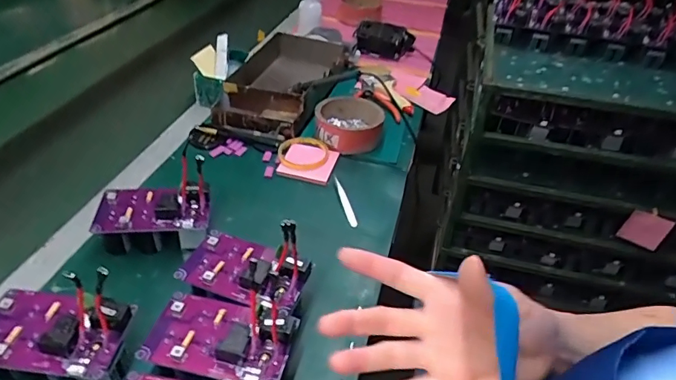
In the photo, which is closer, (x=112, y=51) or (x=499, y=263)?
(x=499, y=263)

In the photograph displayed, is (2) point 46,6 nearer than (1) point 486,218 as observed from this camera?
No

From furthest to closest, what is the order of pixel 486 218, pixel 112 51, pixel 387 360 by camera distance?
pixel 112 51 → pixel 486 218 → pixel 387 360

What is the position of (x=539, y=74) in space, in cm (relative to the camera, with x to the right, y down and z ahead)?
(45.8, -26.3, 107.0)

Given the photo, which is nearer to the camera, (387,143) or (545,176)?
(387,143)

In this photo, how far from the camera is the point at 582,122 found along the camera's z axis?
1.00m

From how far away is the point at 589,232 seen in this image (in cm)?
115.8

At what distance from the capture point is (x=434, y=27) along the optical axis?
1.37 metres

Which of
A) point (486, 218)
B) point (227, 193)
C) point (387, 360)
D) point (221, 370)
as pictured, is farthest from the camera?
point (486, 218)

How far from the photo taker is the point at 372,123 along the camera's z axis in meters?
0.87

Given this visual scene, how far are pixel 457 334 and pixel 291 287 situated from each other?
0.893 feet

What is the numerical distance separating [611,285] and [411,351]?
117.4 cm

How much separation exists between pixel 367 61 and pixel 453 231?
47.9 cm

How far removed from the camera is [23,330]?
1.492 ft

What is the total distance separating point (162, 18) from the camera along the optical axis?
1.37 meters

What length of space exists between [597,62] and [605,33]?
0.11m

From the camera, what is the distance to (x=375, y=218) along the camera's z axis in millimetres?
682

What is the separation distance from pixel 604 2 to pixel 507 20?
36.7cm

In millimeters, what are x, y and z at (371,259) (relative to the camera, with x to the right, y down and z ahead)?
(20, 41, 278)

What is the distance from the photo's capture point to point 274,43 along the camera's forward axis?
1016 millimetres

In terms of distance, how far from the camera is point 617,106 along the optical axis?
37.81 inches

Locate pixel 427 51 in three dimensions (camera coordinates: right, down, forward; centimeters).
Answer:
(22.4, -34.4, 117.3)

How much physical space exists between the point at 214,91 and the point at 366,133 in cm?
28.9
